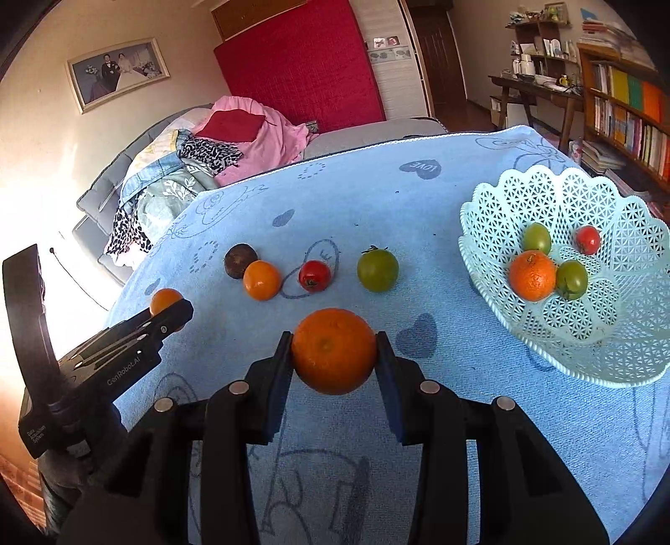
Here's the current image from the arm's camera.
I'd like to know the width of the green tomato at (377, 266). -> 3.3cm
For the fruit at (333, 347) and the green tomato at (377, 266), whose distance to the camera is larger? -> the green tomato
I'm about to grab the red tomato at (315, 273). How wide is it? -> 2.9cm
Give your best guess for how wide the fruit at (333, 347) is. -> 3.5cm
